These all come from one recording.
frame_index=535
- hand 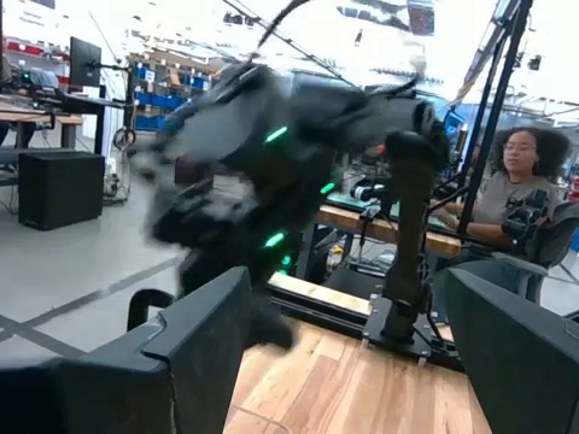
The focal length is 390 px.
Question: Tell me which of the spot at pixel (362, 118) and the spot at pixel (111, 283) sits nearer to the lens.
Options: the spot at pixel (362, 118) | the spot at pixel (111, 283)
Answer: the spot at pixel (362, 118)

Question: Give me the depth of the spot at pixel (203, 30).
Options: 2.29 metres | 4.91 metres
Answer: 4.91 metres

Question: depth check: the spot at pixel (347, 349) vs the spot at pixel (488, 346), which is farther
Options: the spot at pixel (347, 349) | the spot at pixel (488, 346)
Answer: the spot at pixel (347, 349)

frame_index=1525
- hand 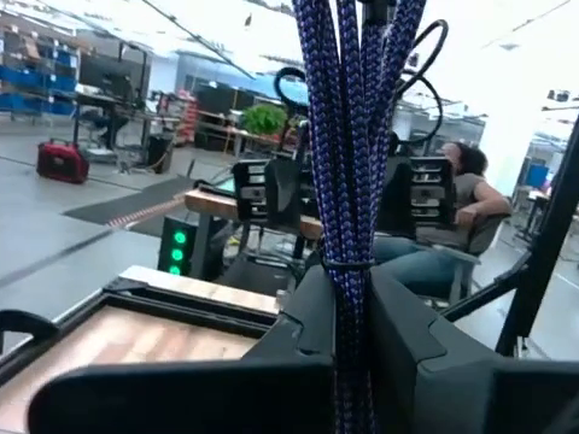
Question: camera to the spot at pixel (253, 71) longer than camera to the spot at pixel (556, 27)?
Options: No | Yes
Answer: Yes

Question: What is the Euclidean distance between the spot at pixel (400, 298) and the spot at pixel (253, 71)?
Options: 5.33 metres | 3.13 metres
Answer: 5.33 metres

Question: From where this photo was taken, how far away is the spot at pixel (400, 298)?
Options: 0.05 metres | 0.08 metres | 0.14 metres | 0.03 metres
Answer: 0.08 metres

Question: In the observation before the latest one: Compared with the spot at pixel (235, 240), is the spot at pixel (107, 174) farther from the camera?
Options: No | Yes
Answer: Yes

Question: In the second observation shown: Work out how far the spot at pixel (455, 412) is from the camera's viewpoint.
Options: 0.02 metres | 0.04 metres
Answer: 0.04 metres

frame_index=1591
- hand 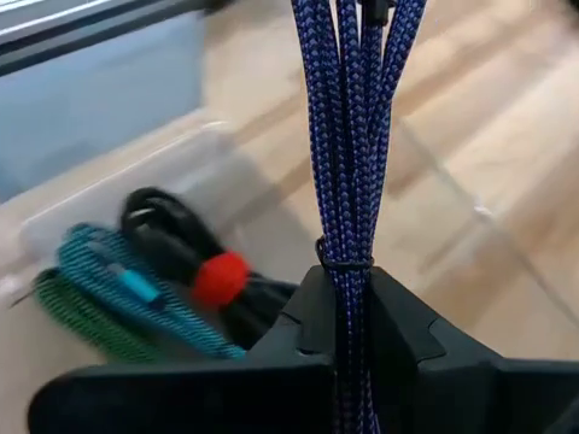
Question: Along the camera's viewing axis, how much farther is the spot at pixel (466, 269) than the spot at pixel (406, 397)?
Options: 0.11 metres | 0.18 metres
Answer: 0.18 metres

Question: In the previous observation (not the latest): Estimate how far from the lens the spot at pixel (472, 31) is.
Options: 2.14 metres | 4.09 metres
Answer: 4.09 metres

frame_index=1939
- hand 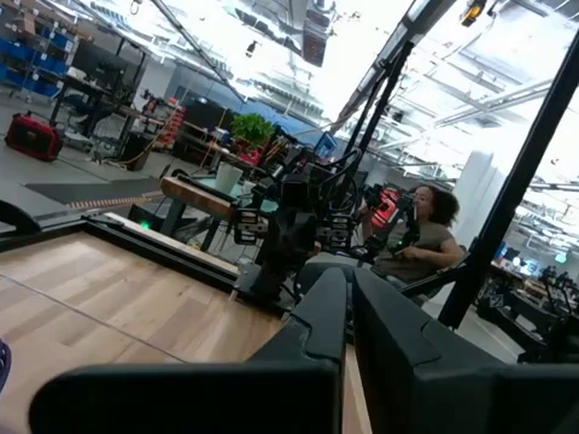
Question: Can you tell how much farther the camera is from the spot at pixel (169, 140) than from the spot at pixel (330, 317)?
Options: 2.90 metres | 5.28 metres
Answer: 5.28 metres

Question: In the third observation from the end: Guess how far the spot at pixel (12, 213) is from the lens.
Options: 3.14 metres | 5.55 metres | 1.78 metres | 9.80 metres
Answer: 3.14 metres

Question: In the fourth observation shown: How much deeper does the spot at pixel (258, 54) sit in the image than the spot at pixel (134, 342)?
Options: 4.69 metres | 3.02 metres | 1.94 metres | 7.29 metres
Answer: 4.69 metres

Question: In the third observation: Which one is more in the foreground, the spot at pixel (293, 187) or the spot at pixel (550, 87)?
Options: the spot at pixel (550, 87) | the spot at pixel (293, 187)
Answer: the spot at pixel (293, 187)

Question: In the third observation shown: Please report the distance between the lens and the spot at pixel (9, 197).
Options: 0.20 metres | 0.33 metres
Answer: 0.20 metres

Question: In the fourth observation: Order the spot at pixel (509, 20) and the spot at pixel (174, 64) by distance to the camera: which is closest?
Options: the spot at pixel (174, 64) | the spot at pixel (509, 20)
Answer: the spot at pixel (509, 20)

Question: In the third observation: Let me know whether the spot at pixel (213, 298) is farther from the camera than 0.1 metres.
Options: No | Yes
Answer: Yes

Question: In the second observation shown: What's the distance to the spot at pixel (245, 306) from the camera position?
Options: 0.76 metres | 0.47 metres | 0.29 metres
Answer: 0.76 metres

